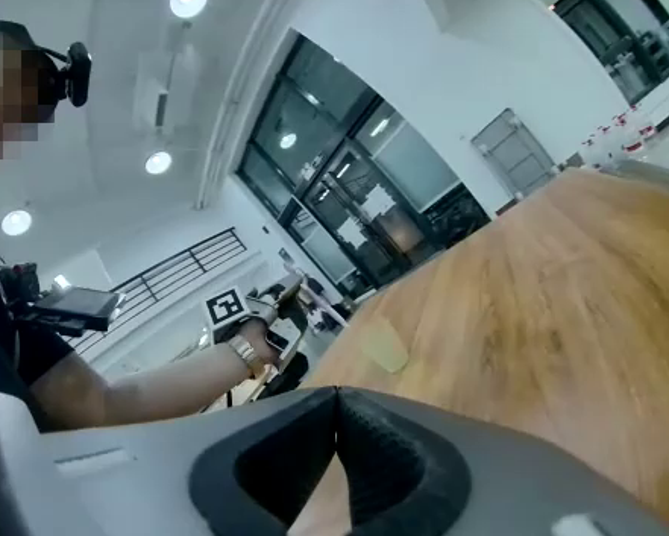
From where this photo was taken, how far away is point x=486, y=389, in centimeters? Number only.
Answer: 20.6
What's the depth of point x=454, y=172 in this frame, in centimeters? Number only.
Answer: 272.9
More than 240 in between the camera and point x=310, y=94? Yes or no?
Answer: no
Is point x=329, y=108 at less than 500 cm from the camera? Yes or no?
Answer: yes
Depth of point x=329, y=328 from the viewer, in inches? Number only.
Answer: 183.5
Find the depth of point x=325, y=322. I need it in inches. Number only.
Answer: 185.4
